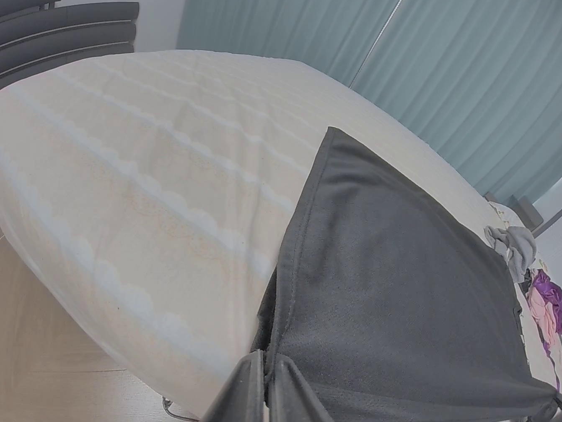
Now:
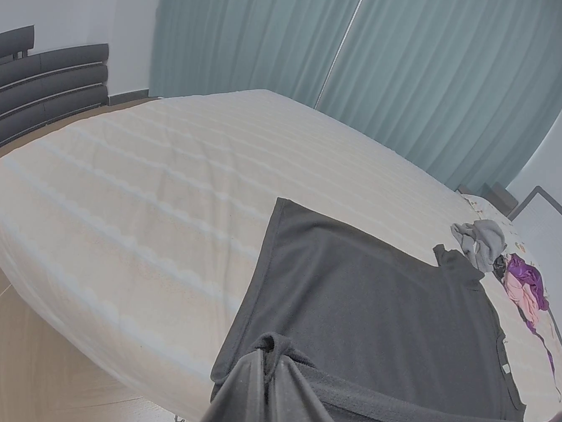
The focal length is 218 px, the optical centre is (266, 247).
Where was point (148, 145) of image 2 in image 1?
[171, 80]
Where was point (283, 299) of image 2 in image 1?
[326, 267]
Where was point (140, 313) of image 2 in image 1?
[124, 259]
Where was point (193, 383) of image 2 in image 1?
[186, 373]
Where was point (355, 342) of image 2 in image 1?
[407, 336]
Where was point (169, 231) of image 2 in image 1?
[182, 163]
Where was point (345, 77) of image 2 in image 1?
[384, 61]
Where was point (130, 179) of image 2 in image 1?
[144, 107]
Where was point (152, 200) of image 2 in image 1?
[167, 129]
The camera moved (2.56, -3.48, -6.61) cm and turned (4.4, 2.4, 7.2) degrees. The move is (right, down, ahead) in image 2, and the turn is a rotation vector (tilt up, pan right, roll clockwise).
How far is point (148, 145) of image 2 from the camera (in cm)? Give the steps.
Match in image 1: (171, 80)
Lens distortion: too large to triangulate
Depth by eye ≈ 37.7 cm
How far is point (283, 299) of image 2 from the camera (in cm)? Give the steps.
Match in image 1: (326, 267)
Lens distortion: small
Corrected for the turn = (326, 267) rotated by (-4.4, -2.4, -7.2) degrees = (320, 277)
Parallax in x = 320 − 283 = 37 px
Pixels from centre = 320 − 266 = 54 px
Depth = (focal length × move right − pixels from centre × move ahead) ÷ parallax = (218 × 2.56 − 54 × (-6.61)) ÷ 37 = (558.08 − (-356.94)) ÷ 37 = 915.02 ÷ 37 = 24.7 cm
